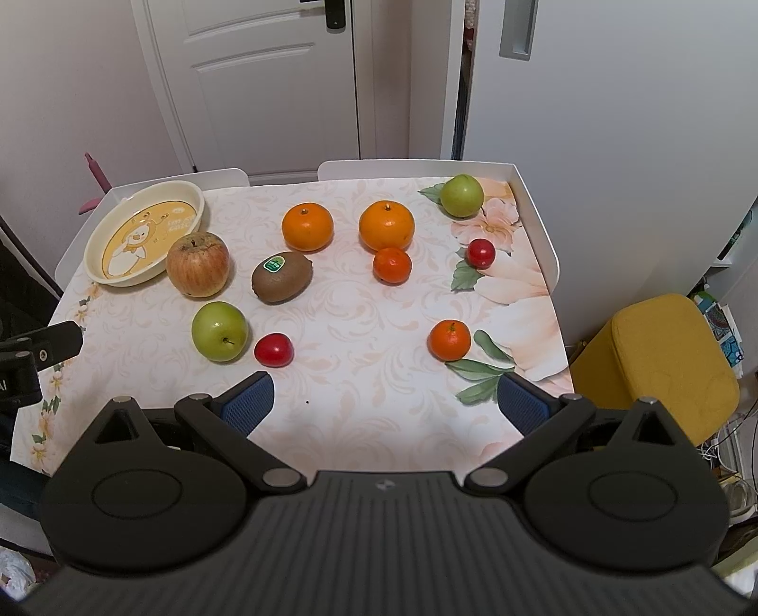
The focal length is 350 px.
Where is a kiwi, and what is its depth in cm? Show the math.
Location: (280, 276)
Edges: (256, 294), (306, 258)
Span in the image = sqrt((306 - 256)**2 + (294 - 258)**2) = 62 px
Actual span ~ 6.2 cm
Distance from the camera = focal length * actual span / span in the image = 350 * 6.2 / 62 = 35.0 cm
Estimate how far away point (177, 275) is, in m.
0.31
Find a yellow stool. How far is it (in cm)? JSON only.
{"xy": [659, 349], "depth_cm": 65.0}
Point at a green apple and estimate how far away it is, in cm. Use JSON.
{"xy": [219, 326], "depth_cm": 28.4}
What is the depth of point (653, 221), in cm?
60.8
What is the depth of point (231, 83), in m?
1.07
